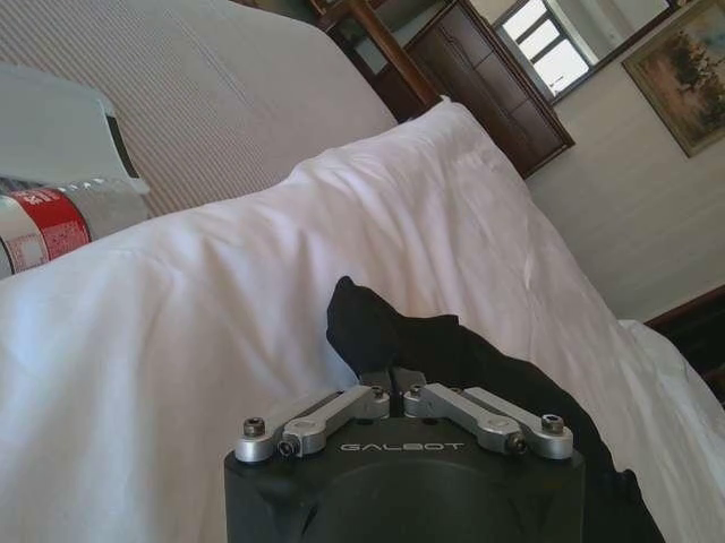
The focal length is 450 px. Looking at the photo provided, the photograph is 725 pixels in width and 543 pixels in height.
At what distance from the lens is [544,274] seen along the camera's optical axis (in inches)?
33.46

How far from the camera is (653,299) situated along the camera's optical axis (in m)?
3.45

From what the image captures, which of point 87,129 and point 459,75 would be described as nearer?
point 87,129

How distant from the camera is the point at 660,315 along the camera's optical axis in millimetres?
3449

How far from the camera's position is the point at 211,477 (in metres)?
0.17

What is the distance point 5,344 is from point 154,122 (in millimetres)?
443

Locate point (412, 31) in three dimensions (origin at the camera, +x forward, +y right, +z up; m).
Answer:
(3.099, 0.335, 1.720)

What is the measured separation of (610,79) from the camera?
3009 millimetres

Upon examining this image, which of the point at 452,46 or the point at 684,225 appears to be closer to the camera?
the point at 452,46

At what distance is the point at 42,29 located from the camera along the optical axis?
474 millimetres

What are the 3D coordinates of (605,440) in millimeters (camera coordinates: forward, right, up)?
(582, 316, -215)

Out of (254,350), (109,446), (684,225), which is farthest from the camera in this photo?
(684,225)

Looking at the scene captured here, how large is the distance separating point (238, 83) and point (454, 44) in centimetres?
244.8

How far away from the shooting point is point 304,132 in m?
0.85

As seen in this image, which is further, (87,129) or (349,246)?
(87,129)

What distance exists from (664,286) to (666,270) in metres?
0.13

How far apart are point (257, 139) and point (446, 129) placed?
50.7 cm

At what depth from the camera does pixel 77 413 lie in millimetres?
147

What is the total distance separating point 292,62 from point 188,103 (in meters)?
0.49

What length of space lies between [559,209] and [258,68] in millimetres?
3066

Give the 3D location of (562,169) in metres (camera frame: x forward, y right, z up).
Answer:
(3.298, 1.464, 0.803)

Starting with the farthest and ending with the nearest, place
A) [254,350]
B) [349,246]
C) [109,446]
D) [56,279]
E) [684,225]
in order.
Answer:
[684,225] > [349,246] > [254,350] > [56,279] > [109,446]

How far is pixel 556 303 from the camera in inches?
32.39
